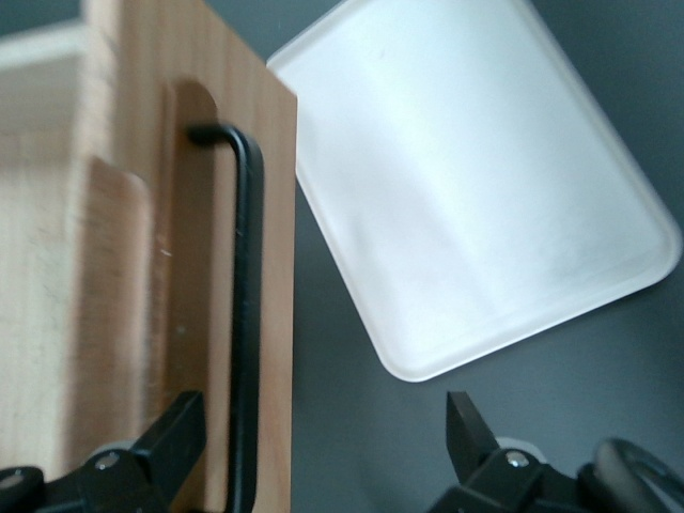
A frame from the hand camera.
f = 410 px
I'm trying to tell which is farther from the camera, the handle at (244, 322) or the tray at (481, 192).
Answer: the tray
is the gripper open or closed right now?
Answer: open
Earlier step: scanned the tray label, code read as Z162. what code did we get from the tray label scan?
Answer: Z162
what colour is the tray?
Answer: white
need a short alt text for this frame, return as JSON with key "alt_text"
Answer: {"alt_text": "Wrist camera view of a wooden piece with a bar handle beside a tray, with gripper fingers at the bottom edge"}
